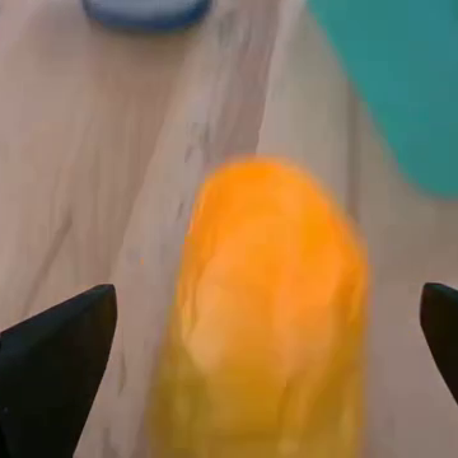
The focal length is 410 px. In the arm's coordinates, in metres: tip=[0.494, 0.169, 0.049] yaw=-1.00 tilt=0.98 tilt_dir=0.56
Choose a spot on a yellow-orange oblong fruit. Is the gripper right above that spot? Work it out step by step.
Yellow-orange oblong fruit: at (257, 392)
Spot straight below the gripper: (265, 314)
Error right in the picture ≈ -0.002 m
Error up in the picture ≈ -0.020 m
Picture right, in the arm's axes = (cos(yaw), sin(yaw)) = (cos(-1.00), sin(-1.00)) = (0.540, -0.841)
Picture up, in the arm's axes = (-sin(yaw), cos(yaw)) = (0.841, 0.540)
Move = error right × picture right + error up × picture up = -0.002 × (0.540, -0.841) + (-0.020) × (0.841, 0.540) = (-0.018, -0.009) m
Goal = tip + move = (0.494, 0.169) + (-0.018, -0.009) = (0.476, 0.160) m
Distance to move = √((-0.018)² + (-0.009)²) = 0.02012 m
Lined up (within 0.02 m)? 0.02012 ≥ 0.02, so no
